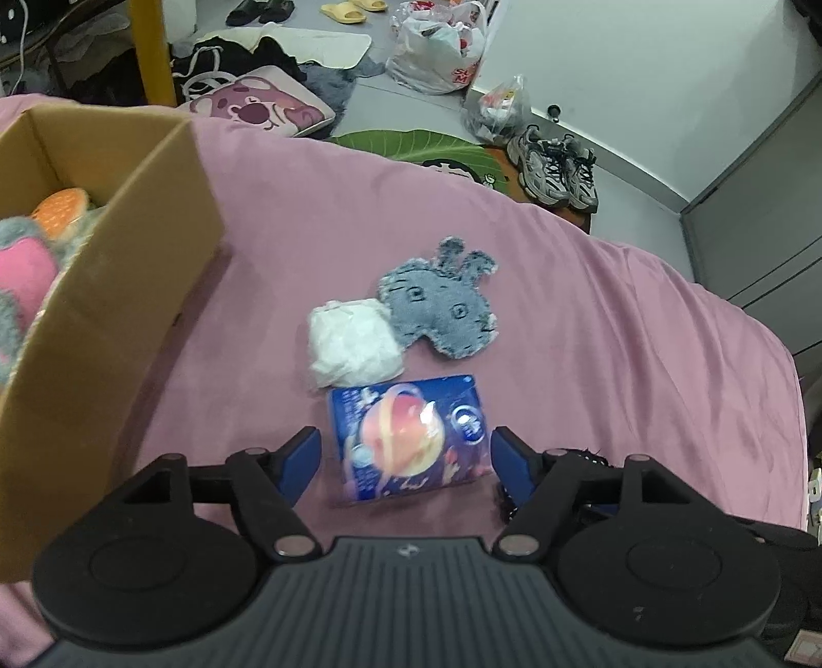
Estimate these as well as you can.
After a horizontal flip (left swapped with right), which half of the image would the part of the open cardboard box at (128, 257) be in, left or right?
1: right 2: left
1: right
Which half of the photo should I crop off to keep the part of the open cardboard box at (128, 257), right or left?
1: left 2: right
2: right
